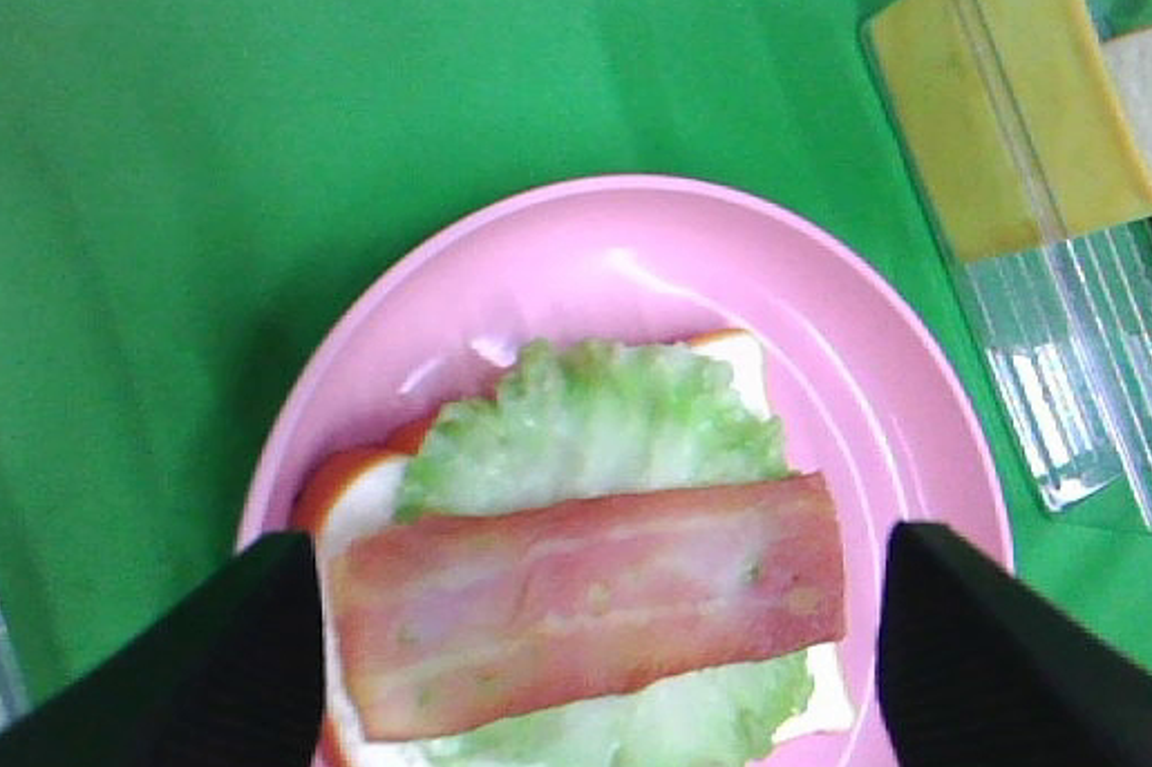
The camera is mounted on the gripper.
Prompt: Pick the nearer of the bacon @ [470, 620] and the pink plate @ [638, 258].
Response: the bacon

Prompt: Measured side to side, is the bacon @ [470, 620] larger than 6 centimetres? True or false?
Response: false

